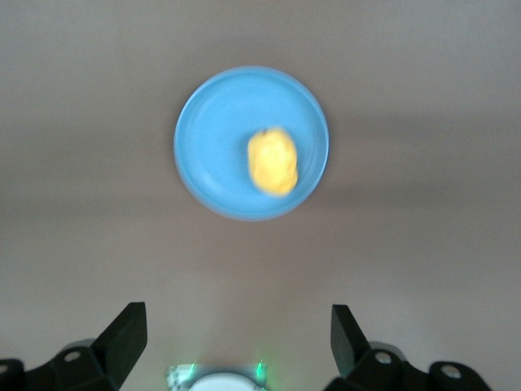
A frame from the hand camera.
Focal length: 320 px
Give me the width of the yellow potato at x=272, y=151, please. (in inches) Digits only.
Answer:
2.4
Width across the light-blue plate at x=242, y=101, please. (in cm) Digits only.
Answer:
19.8
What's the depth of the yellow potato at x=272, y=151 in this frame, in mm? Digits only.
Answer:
385
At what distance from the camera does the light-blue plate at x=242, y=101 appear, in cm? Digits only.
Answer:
39.9
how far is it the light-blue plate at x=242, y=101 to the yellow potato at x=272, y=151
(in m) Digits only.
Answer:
0.076
